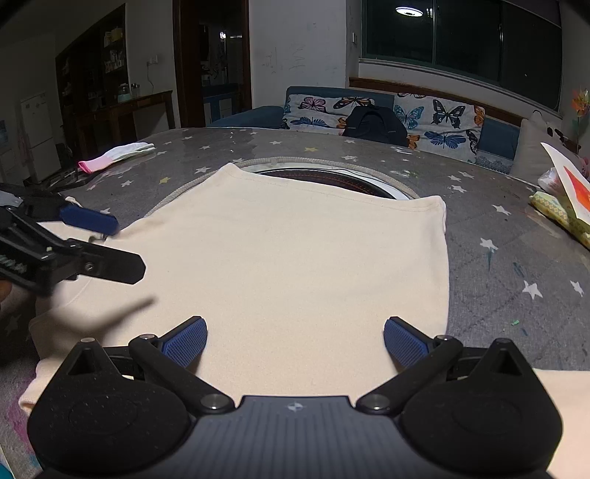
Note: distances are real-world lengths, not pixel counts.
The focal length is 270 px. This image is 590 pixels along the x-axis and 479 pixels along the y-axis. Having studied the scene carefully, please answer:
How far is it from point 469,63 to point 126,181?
302.5 cm

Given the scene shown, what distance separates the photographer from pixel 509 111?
5.568 ft

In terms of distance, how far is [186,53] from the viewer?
230.1 cm

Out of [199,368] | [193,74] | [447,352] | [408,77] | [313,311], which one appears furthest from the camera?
[193,74]

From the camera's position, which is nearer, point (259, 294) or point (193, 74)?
point (259, 294)

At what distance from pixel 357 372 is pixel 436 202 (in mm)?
225

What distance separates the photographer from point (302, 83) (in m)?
1.960

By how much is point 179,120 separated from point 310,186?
3.166 metres

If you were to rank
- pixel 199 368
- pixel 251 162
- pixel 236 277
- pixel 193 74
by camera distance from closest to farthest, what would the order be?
pixel 199 368, pixel 236 277, pixel 251 162, pixel 193 74

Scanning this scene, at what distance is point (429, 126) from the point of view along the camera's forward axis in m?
1.508

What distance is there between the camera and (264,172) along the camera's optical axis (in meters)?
0.381

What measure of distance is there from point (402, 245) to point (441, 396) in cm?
19.5

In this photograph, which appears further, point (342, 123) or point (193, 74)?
point (193, 74)

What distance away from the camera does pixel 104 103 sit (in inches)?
118.19

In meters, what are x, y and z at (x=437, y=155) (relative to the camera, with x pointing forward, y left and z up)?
(0.497, -0.297, 0.211)

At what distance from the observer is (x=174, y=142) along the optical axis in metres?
0.573

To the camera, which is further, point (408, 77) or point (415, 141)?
point (408, 77)

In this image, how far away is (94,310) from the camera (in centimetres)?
16.3

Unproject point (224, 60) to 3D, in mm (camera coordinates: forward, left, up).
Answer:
(2994, 989, 2688)

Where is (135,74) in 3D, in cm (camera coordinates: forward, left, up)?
(253.1, 209.4, 236.1)

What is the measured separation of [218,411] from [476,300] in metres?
0.205

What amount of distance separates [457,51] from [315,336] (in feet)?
10.058

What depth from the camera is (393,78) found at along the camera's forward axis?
6.769 ft
